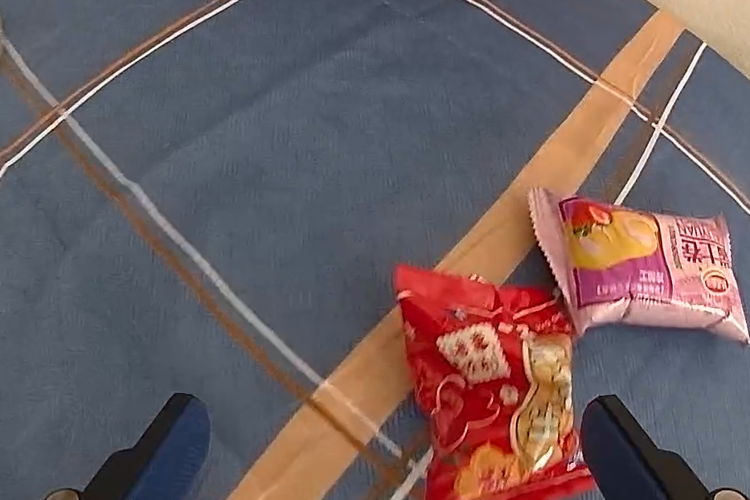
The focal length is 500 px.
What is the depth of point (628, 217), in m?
0.177
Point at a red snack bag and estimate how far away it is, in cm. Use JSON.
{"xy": [489, 352], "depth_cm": 13.8}
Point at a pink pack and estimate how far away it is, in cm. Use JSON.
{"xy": [624, 265], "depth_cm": 16.6}
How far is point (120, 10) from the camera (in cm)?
23.4
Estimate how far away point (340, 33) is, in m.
0.241
